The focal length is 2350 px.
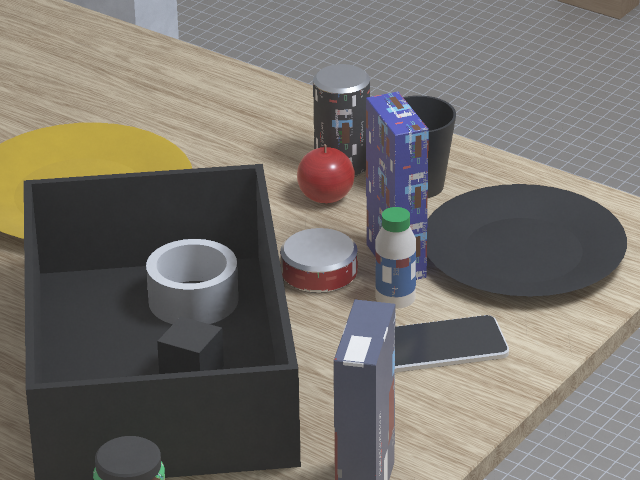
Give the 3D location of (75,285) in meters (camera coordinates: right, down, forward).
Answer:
(-0.269, 0.050, 2.578)

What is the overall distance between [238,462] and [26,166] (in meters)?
0.629

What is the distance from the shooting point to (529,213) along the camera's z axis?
8.796 feet

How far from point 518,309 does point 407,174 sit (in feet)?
0.627

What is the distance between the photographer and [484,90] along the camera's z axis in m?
4.345

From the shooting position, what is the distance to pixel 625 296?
2550mm

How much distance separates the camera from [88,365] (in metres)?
2.453

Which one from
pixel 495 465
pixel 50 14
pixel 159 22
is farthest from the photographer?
pixel 159 22

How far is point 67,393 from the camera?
2232mm

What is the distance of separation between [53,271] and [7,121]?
35.0cm

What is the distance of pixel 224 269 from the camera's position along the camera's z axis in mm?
2548

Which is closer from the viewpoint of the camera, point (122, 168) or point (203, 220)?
point (203, 220)

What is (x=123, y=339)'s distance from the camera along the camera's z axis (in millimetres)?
2491

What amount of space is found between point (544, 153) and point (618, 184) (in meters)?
0.160

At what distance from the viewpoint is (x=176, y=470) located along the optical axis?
90.44 inches

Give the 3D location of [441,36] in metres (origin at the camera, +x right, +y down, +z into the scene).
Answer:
(0.234, -0.392, 4.523)

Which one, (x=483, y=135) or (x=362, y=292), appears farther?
(x=483, y=135)
